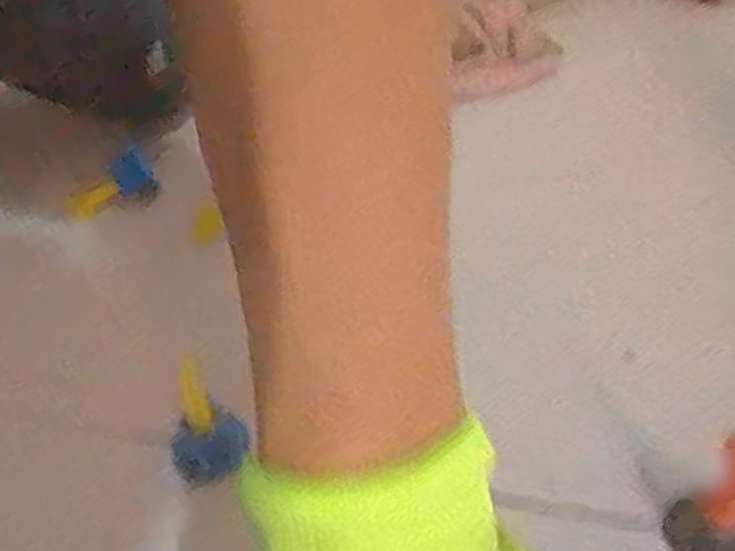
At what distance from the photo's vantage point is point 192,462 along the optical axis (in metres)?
0.33

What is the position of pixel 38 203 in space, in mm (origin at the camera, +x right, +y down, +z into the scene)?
(-197, -43, 461)

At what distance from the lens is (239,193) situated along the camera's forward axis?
7.45 inches

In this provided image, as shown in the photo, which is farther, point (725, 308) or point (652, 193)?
point (725, 308)

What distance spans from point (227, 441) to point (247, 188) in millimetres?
176

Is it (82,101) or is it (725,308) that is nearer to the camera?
(725,308)

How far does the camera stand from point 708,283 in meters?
0.28

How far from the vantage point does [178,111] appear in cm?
44.6

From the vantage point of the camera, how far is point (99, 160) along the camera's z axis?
0.46 meters

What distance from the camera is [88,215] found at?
45.7cm

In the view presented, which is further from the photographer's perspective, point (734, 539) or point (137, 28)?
point (137, 28)

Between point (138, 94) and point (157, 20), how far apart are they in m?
0.04

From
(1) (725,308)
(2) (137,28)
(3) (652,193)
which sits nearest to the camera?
(3) (652,193)

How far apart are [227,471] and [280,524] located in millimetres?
150

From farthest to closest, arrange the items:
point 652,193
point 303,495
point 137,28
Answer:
1. point 137,28
2. point 652,193
3. point 303,495

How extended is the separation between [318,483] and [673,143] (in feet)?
0.44

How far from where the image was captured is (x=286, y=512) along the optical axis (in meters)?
0.18

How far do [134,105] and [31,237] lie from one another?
0.322 ft

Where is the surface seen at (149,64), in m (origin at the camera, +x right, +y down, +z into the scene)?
(-0.126, -0.122, 0.446)

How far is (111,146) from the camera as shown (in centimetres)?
45.9

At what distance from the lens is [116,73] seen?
1.492 feet

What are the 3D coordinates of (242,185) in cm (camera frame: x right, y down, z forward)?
(-3.0, -2.2, 18.7)

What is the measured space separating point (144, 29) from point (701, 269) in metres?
0.33
